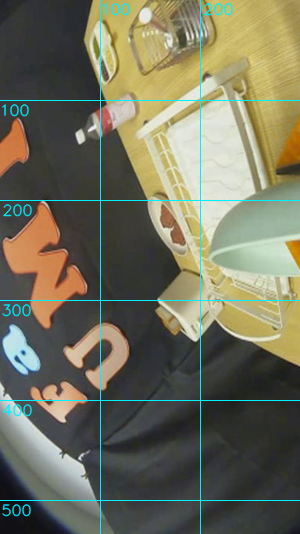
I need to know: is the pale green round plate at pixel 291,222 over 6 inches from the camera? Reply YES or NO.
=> NO
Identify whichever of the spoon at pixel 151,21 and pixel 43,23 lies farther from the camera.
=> Pixel 43,23
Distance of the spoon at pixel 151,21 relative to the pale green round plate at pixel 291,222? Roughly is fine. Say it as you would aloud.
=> Twelve inches
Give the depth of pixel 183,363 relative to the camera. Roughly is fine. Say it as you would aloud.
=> Forty-seven inches
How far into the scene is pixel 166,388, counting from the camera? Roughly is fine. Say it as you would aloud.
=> Forty-five inches
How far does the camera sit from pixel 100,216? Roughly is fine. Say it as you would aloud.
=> Thirty-one inches
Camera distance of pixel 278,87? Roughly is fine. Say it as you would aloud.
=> Eight inches
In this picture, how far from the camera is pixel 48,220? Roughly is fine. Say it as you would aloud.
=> Twenty-nine inches
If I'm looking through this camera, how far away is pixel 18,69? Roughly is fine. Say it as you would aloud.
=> Twenty inches
